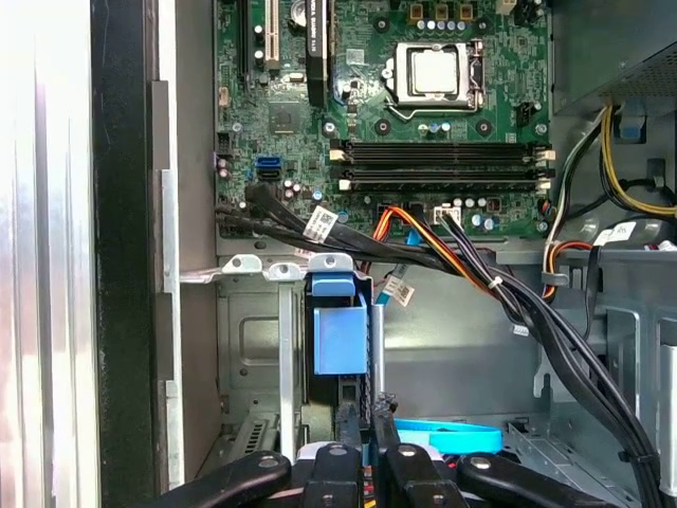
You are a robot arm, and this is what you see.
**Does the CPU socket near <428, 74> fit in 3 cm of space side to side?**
No.

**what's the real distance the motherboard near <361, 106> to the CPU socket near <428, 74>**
5.4 cm.

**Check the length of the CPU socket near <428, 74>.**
7.4 cm.

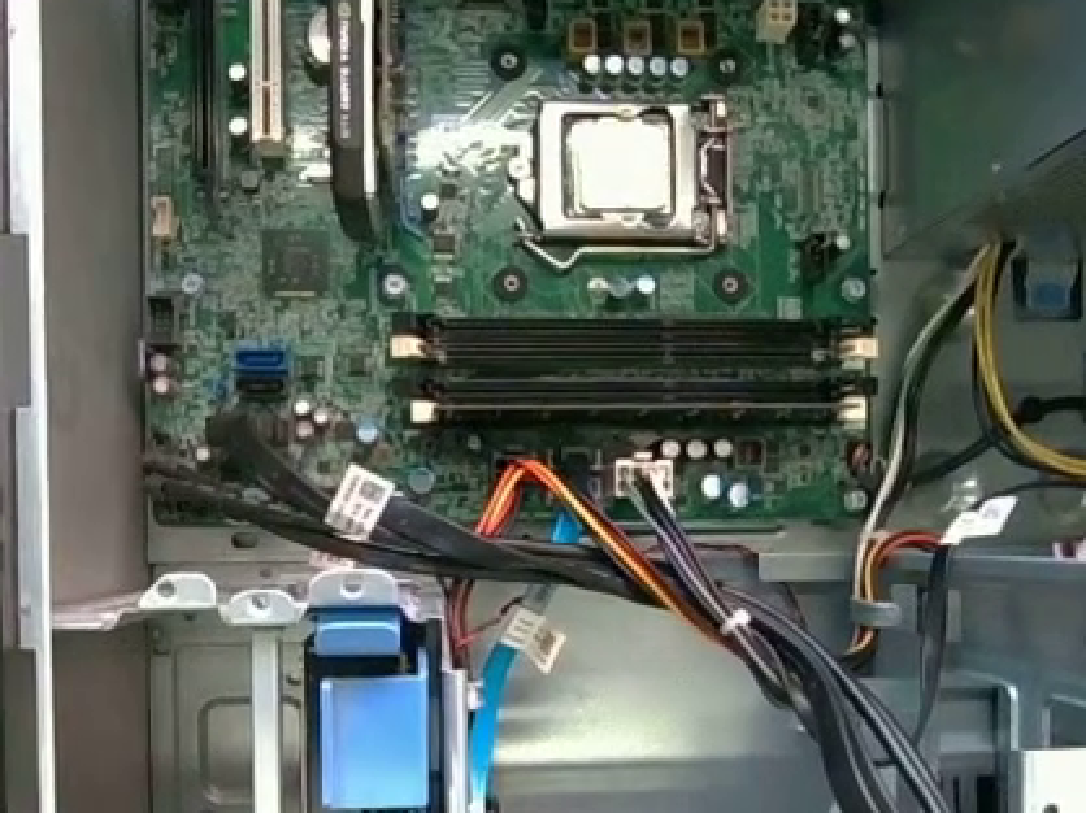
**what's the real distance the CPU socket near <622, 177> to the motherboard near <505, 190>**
3.9 cm.

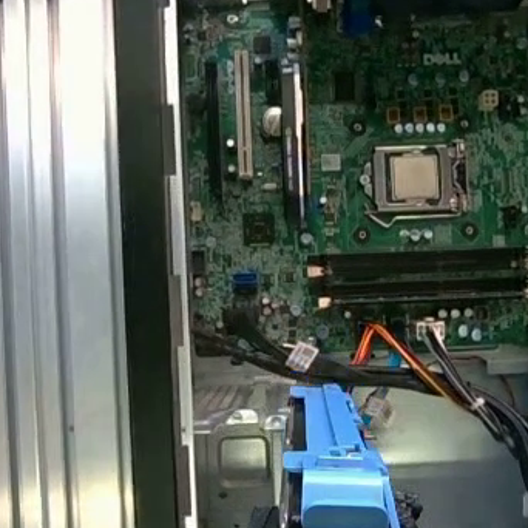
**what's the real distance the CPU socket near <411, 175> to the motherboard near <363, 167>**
3.3 cm.

